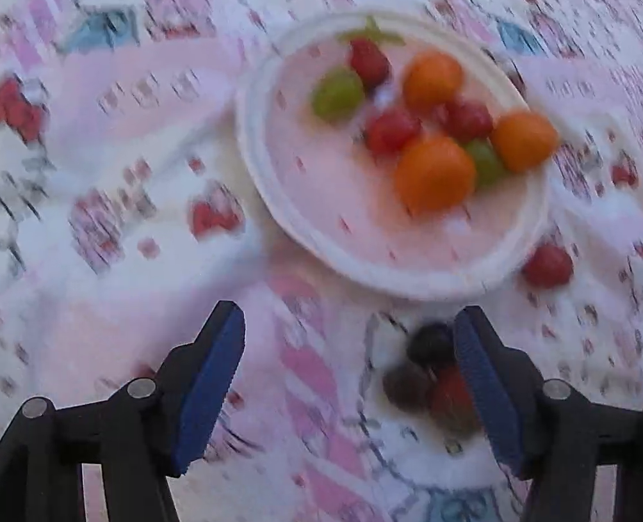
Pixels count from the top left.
Taking the point at column 415, row 452 as the closer one, how much farther is the point at column 527, row 294? Report lengths in cm.
=> 4.6cm
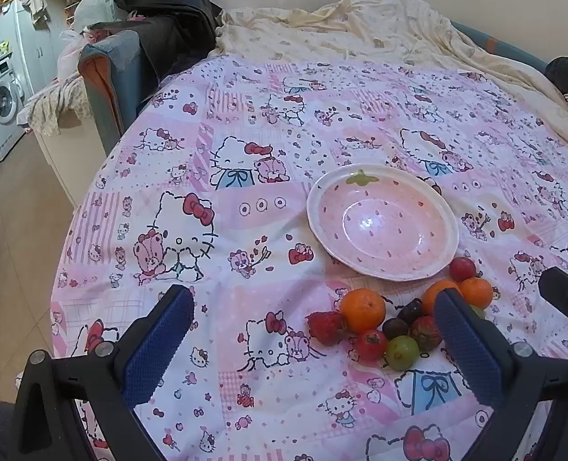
Taking the point at column 231, row 328 as the closer one, how much farther is the point at column 309, row 202? Report lengths in cm.
=> 9.7cm
